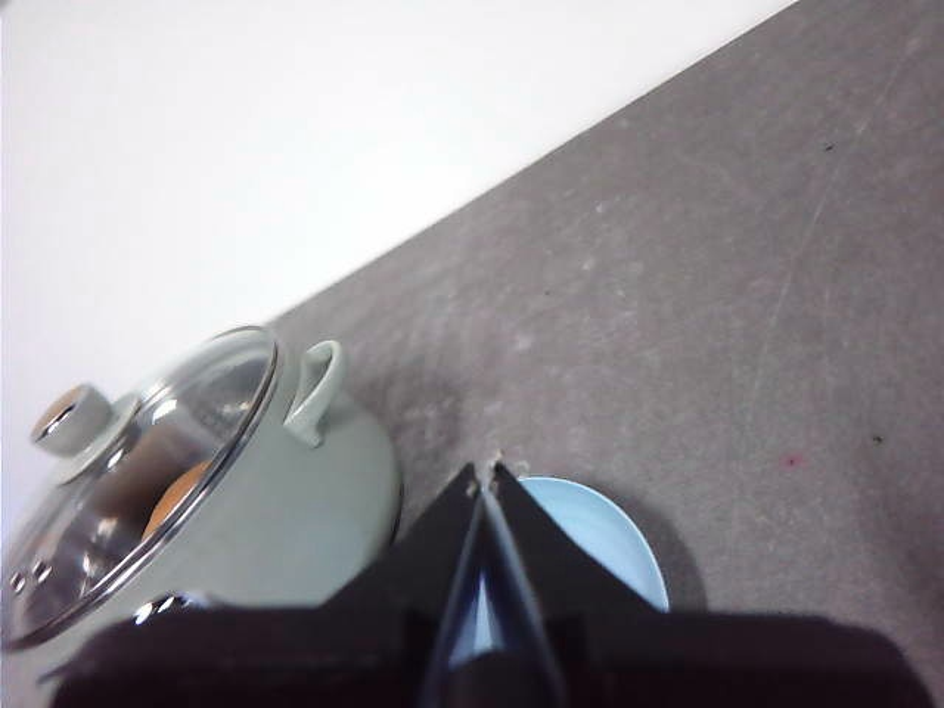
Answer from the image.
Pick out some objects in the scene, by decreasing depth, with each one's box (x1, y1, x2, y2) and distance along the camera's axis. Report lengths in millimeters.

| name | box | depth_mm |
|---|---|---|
| orange object | [142, 462, 209, 540] | 440 |
| pot with glass lid | [1, 327, 401, 705] | 352 |
| light blue plate | [519, 476, 670, 612] | 342 |

